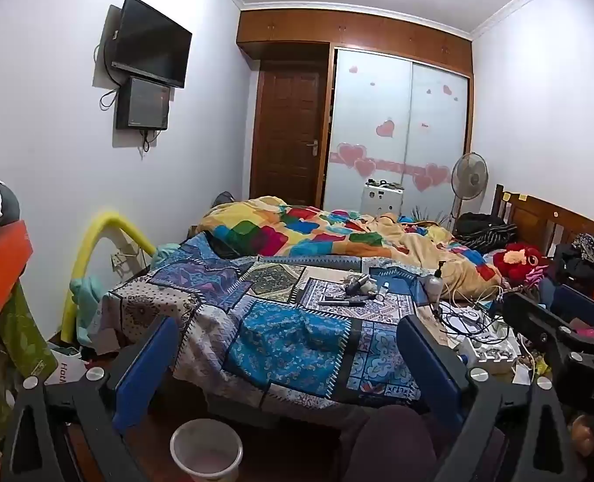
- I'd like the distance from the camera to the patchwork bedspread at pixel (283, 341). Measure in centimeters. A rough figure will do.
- 59 cm
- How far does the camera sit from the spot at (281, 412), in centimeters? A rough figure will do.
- 53 cm
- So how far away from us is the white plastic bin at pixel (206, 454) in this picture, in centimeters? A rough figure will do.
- 58 cm
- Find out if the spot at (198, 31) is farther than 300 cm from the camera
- No
